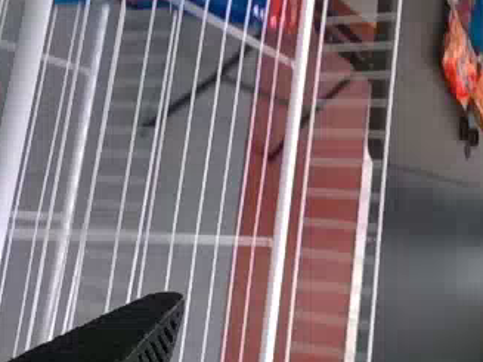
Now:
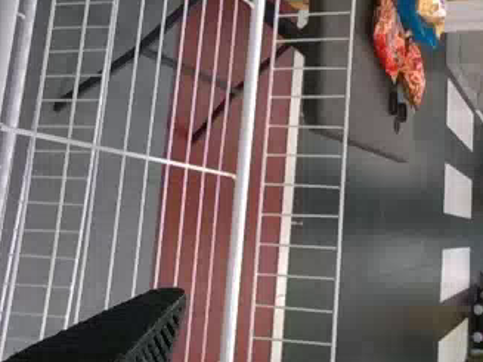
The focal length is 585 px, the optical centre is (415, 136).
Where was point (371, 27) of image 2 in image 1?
[440, 54]
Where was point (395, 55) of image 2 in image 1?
[465, 81]
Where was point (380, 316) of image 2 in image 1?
[455, 333]
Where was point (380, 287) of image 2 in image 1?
[456, 303]
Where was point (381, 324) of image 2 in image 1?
[457, 340]
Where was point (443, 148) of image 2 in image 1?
out of view
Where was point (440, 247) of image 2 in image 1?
out of view
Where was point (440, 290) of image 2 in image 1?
out of view
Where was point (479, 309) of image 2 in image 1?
out of view
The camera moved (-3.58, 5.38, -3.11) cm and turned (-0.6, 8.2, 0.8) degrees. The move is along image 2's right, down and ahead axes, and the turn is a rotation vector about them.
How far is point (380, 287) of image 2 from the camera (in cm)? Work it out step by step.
Match in image 1: (456, 303)
Lens distortion: small
Without the rotation = (456, 303) rotated by (0.6, -8.2, -0.8) degrees = (374, 296)
Parallax in y = 296 - 287 = 9 px, too small to triangulate
Depth ≈ 412.9 cm
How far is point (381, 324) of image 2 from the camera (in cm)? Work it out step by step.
Match in image 1: (457, 340)
Lens distortion: small
Without the rotation = (457, 340) rotated by (0.6, -8.2, -0.8) degrees = (376, 333)
Parallax in y = 333 - 324 = 9 px, too small to triangulate
Depth ≈ 417.7 cm
